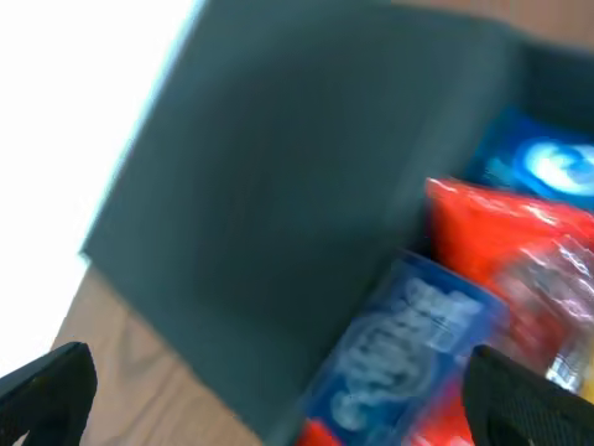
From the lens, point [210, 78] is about 23.6 cm away.
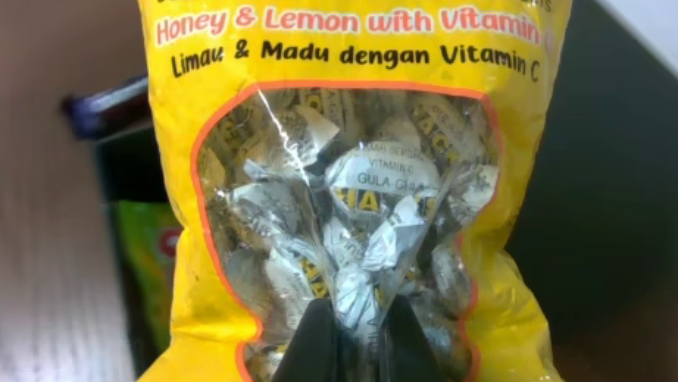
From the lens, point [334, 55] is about 9.6 cm away.
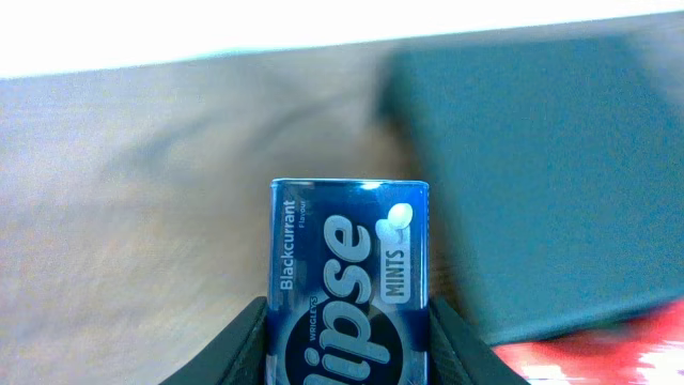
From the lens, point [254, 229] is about 25.6 cm away.
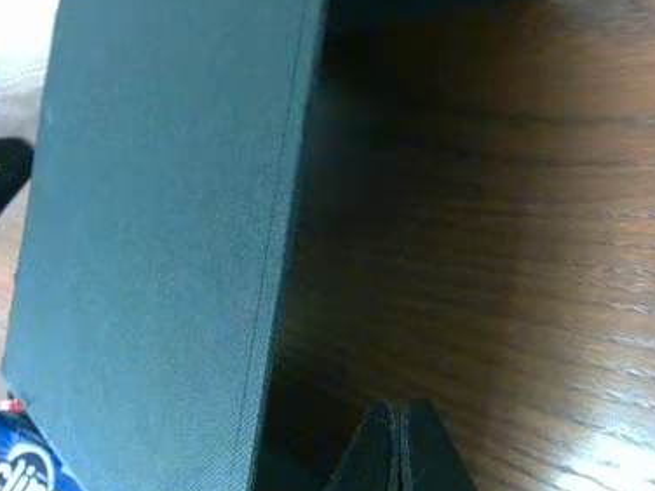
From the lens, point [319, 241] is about 23.7 cm away.
